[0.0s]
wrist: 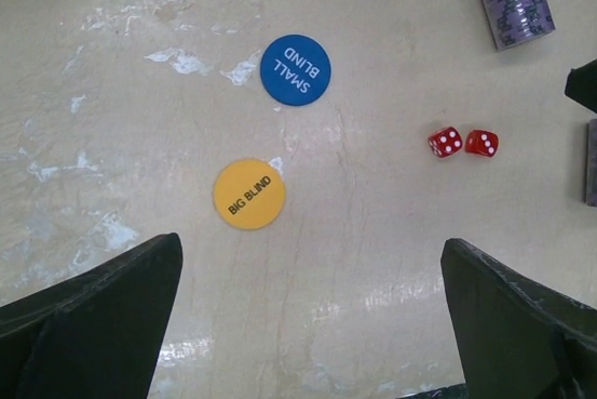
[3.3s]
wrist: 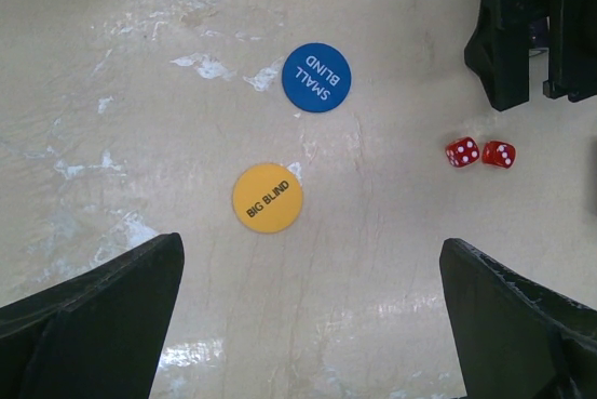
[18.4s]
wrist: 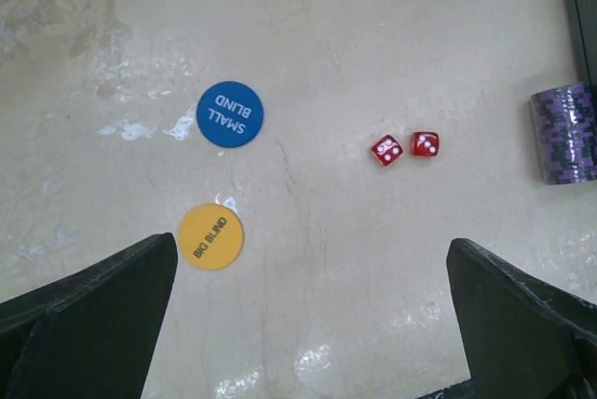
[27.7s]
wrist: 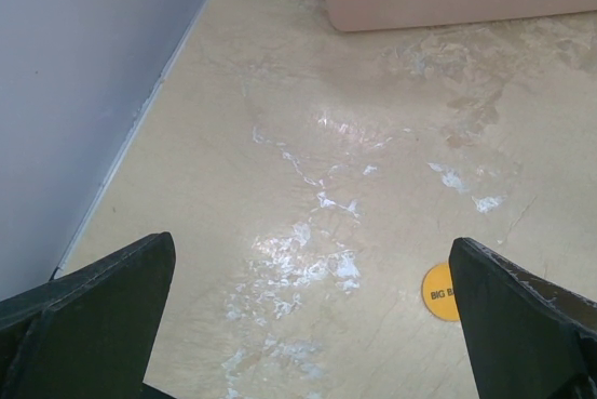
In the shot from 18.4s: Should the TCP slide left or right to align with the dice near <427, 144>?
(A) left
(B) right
(B)

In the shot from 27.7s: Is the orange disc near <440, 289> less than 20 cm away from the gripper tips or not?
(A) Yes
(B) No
(B)

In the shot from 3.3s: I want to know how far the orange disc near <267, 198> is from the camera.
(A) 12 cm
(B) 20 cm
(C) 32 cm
(C)

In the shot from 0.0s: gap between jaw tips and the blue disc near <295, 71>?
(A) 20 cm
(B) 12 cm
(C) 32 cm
(A)

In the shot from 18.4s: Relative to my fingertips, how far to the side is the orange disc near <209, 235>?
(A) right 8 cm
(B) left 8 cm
(B)

